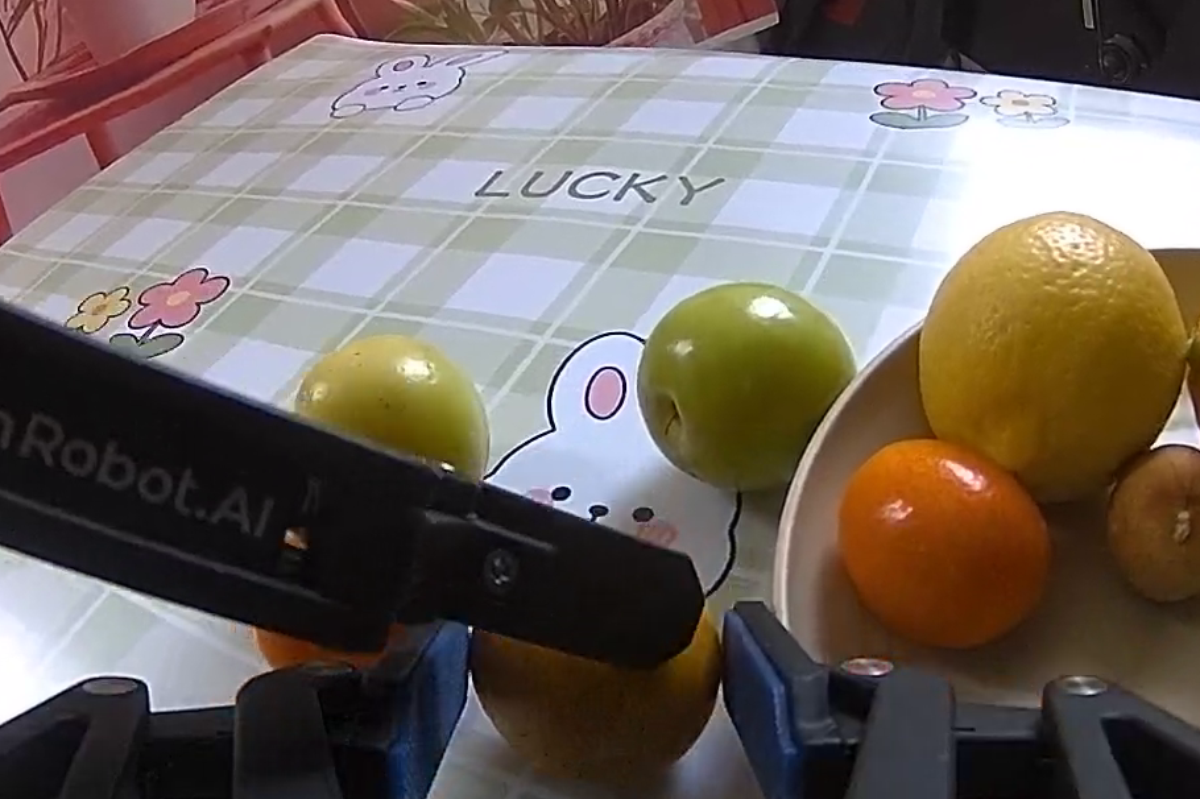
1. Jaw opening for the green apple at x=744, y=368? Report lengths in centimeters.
3.9 centimeters
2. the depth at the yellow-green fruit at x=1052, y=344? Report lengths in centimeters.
16.1 centimeters
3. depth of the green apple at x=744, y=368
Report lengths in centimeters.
19.2 centimeters
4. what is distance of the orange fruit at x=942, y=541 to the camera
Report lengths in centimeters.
15.5 centimeters
